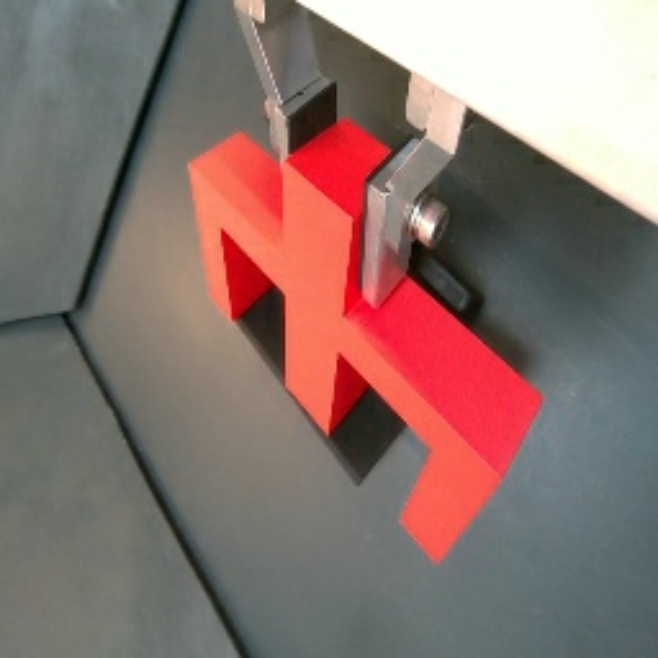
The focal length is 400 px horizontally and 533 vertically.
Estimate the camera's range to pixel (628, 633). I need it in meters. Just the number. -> 0.172
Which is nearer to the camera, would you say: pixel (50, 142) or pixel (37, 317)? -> pixel (50, 142)
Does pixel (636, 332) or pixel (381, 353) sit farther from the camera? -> pixel (636, 332)
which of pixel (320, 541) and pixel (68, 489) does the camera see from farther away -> pixel (68, 489)
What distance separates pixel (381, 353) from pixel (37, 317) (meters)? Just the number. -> 0.360
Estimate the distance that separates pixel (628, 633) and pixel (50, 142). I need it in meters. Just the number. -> 0.422
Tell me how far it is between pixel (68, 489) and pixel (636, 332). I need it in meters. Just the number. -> 0.367
